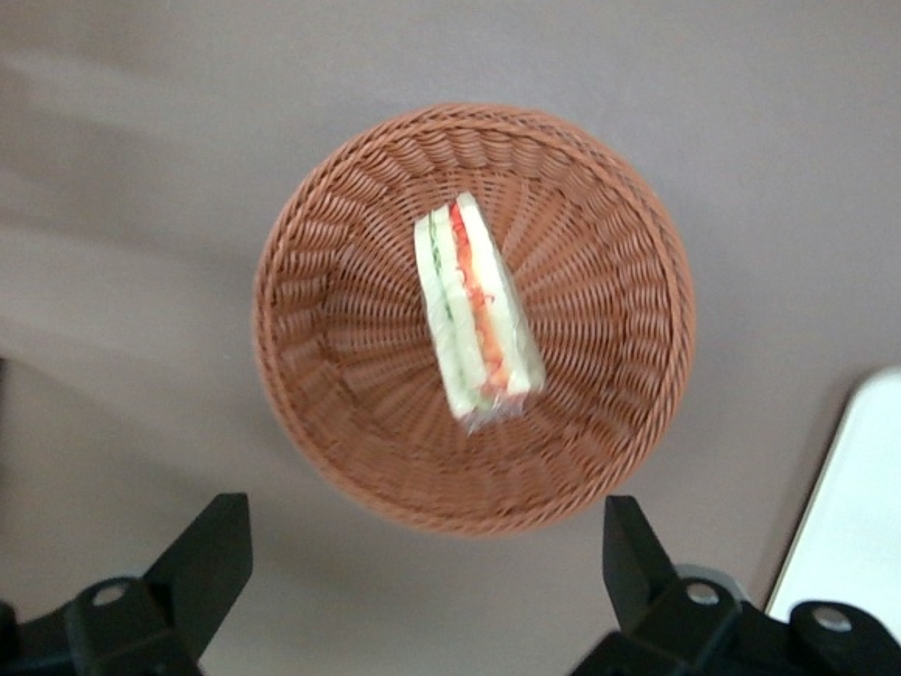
the round reddish-brown wicker basket width (centimetres):
29.0
the round reddish-brown wicker basket depth value (centimetres):
44.6
lens-to-cream tray distance (centimetres):
47.1
depth of the sandwich (centimetres):
34.8
